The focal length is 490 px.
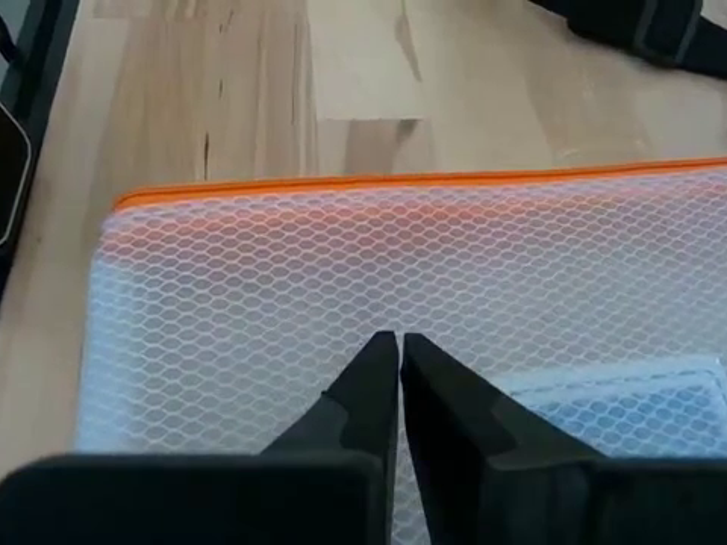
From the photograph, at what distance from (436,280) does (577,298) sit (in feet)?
0.14

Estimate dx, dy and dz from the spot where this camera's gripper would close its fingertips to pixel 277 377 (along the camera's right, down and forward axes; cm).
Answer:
(-3.1, 0.8, 1.4)

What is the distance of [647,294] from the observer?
0.14 meters

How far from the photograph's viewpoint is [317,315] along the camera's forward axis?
13.1 centimetres

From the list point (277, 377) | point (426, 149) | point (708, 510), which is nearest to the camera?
point (708, 510)

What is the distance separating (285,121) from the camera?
17.7cm

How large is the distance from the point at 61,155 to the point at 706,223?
208 mm

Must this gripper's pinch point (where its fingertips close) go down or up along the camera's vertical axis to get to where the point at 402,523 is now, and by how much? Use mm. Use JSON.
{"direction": "down", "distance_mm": 37}

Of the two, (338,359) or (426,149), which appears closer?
(338,359)

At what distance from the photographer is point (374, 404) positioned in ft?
0.23

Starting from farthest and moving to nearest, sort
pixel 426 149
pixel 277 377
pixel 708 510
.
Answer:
1. pixel 426 149
2. pixel 277 377
3. pixel 708 510

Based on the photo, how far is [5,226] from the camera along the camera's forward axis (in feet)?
0.46

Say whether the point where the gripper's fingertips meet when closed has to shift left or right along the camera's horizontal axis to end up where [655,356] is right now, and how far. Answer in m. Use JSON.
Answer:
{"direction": "right", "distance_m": 0.071}

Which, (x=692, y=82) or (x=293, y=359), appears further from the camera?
(x=692, y=82)

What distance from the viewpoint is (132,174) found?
16.0 centimetres

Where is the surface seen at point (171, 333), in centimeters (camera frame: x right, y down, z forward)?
(-4.9, 1.6, 12.4)

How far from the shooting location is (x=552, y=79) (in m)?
0.20

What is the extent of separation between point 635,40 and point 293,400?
206mm

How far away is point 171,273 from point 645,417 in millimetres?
128

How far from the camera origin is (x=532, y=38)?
21.3 cm

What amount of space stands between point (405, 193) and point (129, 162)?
93 mm

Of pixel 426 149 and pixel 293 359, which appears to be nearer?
pixel 293 359

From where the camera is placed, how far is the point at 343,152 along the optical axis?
0.564 ft

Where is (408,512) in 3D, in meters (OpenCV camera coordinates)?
(0.010, 0.054, 0.110)

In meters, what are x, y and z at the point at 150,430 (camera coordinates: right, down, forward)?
(-0.050, 0.037, 0.115)

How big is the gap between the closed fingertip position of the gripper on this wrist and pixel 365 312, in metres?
0.03

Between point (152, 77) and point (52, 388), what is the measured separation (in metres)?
0.12
